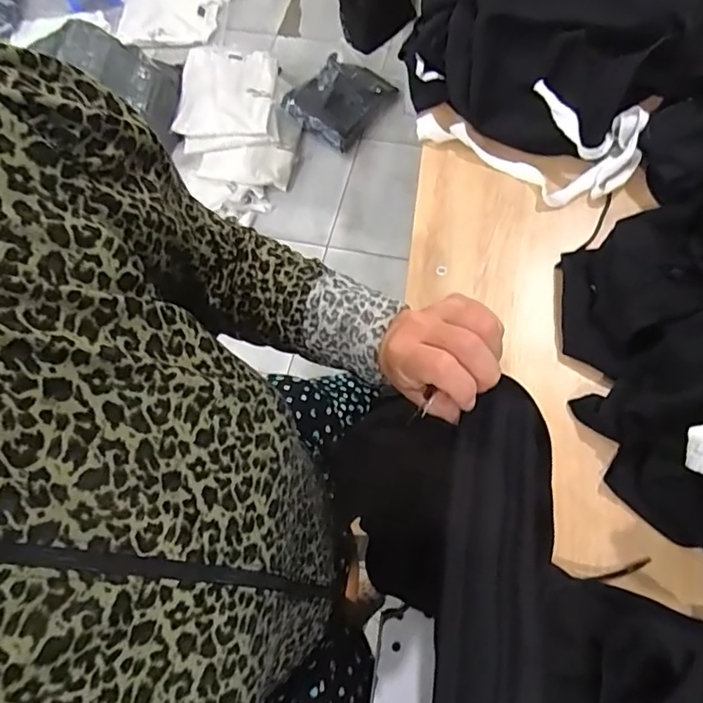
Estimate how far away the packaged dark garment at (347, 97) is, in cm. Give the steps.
Endpoints: (368, 68), (309, 131)
Physical span ≈ 26.6 cm
Apparent span = √((368 - 309)² + (131 - 68)²) = 86 px
Focal length ≈ 530 px
Depth = focal length × physical span / apparent span = 530 × 26.6 / 86 = 163.9 cm
